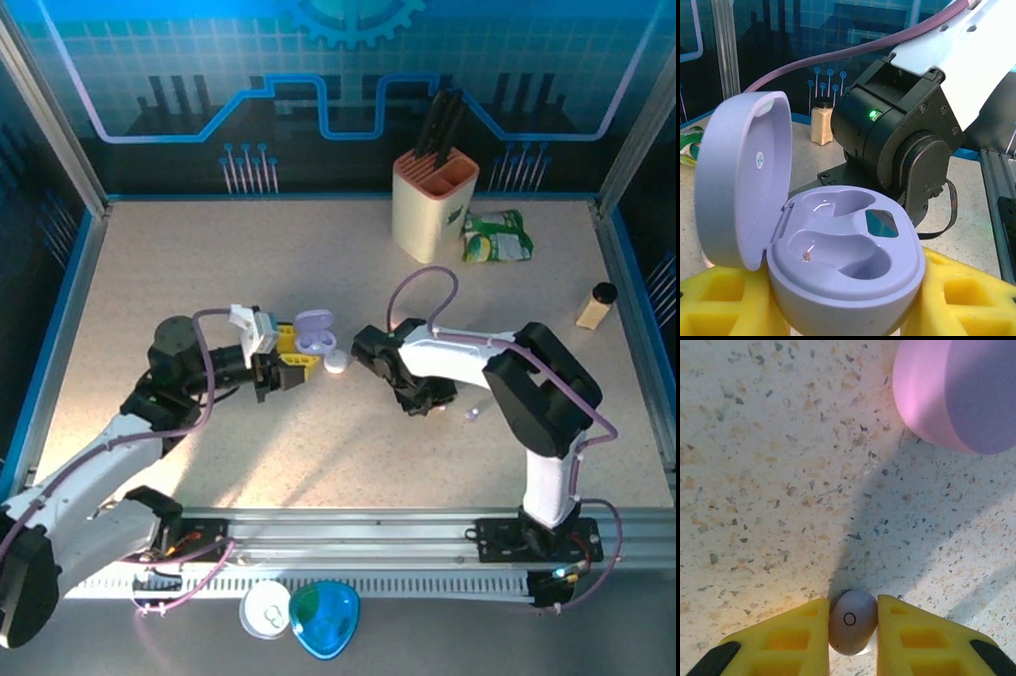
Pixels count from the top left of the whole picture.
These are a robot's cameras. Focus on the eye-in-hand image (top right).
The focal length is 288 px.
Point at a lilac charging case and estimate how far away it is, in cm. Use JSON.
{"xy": [842, 259], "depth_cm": 7.2}
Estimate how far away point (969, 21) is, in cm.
17.9
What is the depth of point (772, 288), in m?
0.065
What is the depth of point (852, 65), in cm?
73.6
